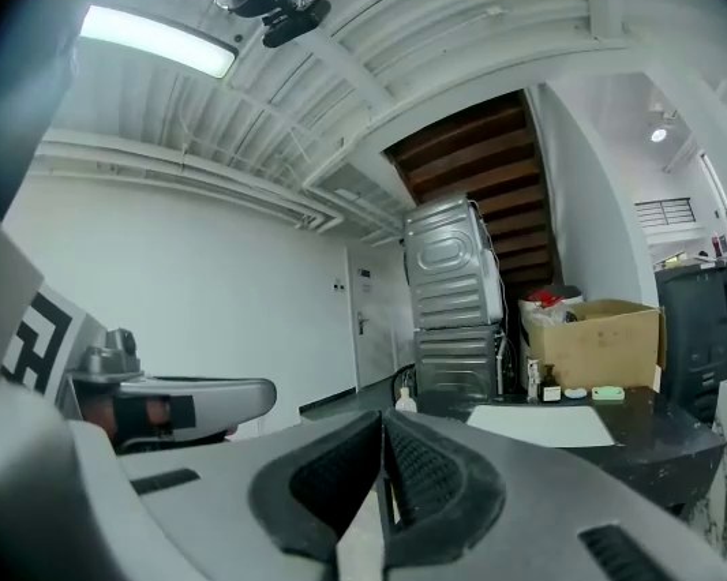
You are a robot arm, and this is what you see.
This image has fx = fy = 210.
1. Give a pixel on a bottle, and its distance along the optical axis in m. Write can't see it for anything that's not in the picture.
(x=405, y=398), 0.67 metres
